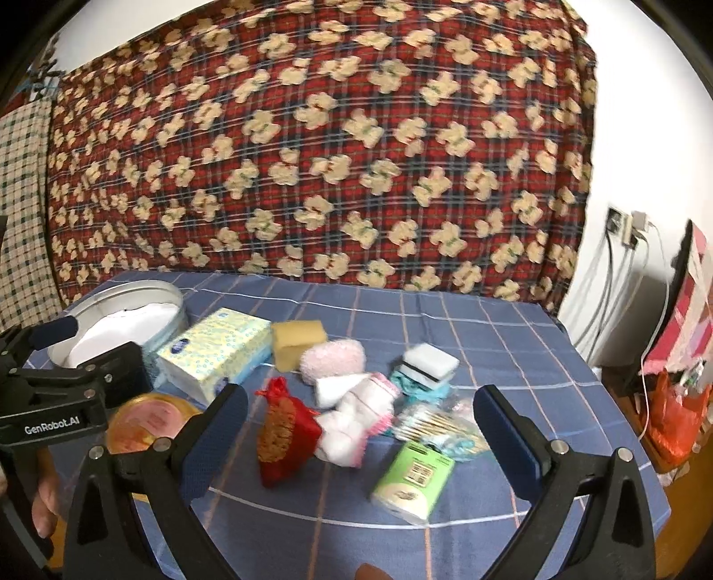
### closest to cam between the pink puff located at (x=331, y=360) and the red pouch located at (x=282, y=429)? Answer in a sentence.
Depth-wise, of the pink puff located at (x=331, y=360) and the red pouch located at (x=282, y=429), the nearer is the red pouch.

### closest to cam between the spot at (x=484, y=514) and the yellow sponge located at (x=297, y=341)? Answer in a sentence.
Depth-wise, of the spot at (x=484, y=514) and the yellow sponge located at (x=297, y=341), the nearer is the spot at (x=484, y=514).

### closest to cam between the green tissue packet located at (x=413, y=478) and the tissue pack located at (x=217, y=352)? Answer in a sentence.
Depth-wise, of the green tissue packet located at (x=413, y=478) and the tissue pack located at (x=217, y=352), the nearer is the green tissue packet.

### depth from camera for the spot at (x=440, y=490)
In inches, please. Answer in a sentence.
Looking through the camera, the spot at (x=440, y=490) is about 8 in away.

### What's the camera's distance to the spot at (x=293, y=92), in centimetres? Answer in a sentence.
The spot at (x=293, y=92) lies at roughly 39 cm from the camera.

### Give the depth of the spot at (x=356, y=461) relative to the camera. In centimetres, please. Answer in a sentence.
The distance between the lens and the spot at (x=356, y=461) is 22 cm.

